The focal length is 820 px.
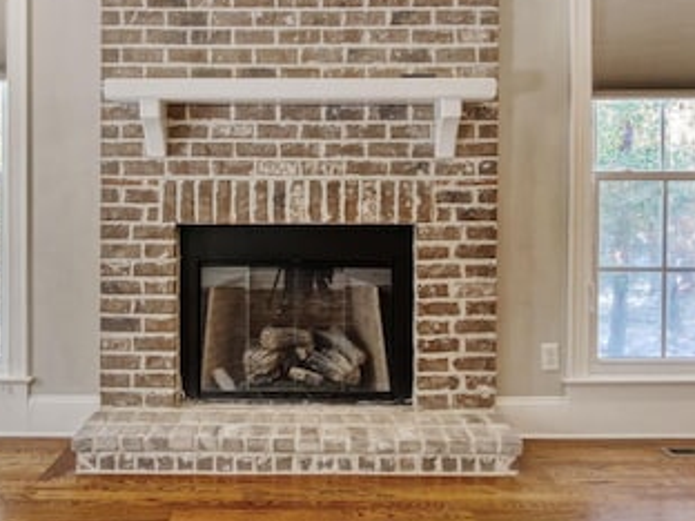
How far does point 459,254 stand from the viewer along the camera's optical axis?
11.4 feet

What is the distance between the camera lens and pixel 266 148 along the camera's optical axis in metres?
3.42

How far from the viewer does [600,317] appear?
367cm

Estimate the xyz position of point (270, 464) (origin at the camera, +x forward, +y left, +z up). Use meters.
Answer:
(3.20, 0.30, -0.77)

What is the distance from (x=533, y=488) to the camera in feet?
10.1

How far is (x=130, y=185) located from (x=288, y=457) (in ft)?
4.22

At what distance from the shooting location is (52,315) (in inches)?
141

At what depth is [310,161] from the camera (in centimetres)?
342

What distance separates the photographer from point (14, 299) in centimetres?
354

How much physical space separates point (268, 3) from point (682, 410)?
2504 millimetres

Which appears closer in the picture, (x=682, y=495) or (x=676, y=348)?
(x=682, y=495)

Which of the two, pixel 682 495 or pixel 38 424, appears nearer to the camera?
pixel 682 495

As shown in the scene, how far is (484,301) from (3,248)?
6.84ft

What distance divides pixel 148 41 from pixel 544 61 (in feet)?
5.57

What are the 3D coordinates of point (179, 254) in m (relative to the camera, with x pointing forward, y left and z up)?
(3.49, 0.72, 0.03)

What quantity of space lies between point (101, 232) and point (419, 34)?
159cm

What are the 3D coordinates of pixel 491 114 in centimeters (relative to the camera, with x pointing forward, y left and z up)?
(345, -61, 62)

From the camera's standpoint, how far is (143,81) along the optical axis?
3138 mm

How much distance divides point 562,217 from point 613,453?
39.2 inches

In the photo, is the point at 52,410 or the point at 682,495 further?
the point at 52,410

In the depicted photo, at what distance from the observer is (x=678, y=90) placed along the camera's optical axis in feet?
11.6
